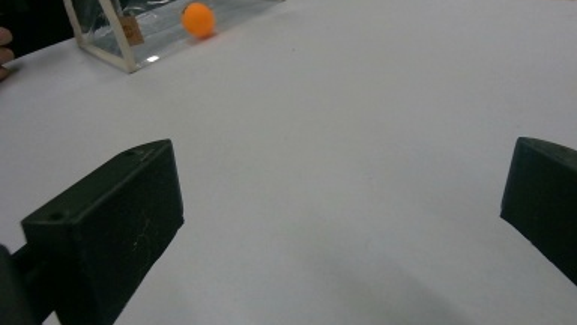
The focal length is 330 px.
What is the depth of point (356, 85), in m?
0.27
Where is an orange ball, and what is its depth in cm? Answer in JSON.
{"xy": [197, 15], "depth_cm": 40.6}
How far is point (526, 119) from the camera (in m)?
0.20
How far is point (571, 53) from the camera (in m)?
0.25
